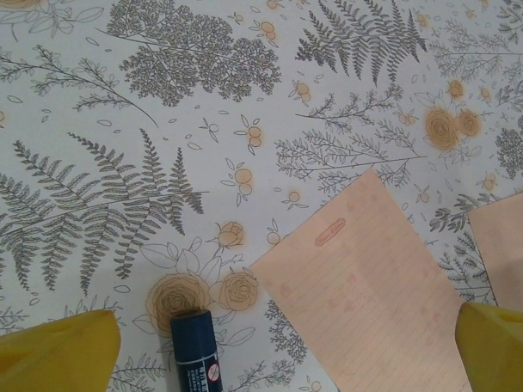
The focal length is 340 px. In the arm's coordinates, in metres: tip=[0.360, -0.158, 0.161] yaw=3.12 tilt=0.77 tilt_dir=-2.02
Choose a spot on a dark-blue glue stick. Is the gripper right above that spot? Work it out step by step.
Dark-blue glue stick: at (196, 359)
Where the gripper would land: (203, 299)
Error right in the image ≈ -0.006 m
Error up in the image ≈ -0.033 m
Image right, in the arm's axes = (cos(yaw), sin(yaw)) = (cos(3.12), sin(3.12)) = (-1.000, 0.022)
Image up, in the arm's axes = (-sin(yaw), cos(yaw)) = (-0.022, -1.000)
Move = error right × image right + error up × image up = -0.006 × (-1.000, 0.022) + (-0.033) × (-0.022, -1.000) = (0.007, 0.033) m
Goal = tip + move = (0.360, -0.158) + (0.007, 0.033) = (0.367, -0.125) m
Length of the move = √(0.007² + 0.033²) = 0.034 m
Lined up (within 0.02 m)? 0.034 ≥ 0.02, so no
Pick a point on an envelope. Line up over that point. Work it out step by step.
Envelope: at (516, 243)
Where the gripper would land: (203, 299)
Error right in the image ≈ 0.316 m
Error up in the image ≈ 0.045 m
Image right, in the arm's axes = (cos(yaw), sin(yaw)) = (cos(3.12), sin(3.12)) = (-1.000, 0.022)
Image up, in the arm's axes = (-sin(yaw), cos(yaw)) = (-0.022, -1.000)
Move = error right × image right + error up × image up = 0.316 × (-1.000, 0.022) + 0.045 × (-0.022, -1.000) = (-0.317, -0.038) m
Goal = tip + move = (0.360, -0.158) + (-0.317, -0.038) = (0.043, -0.196) m
Length of the move = √((-0.317)² + (-0.038)²) = 0.319 m
Lined up before moving (within 0.02 m)? 0.319 ≥ 0.02, so no
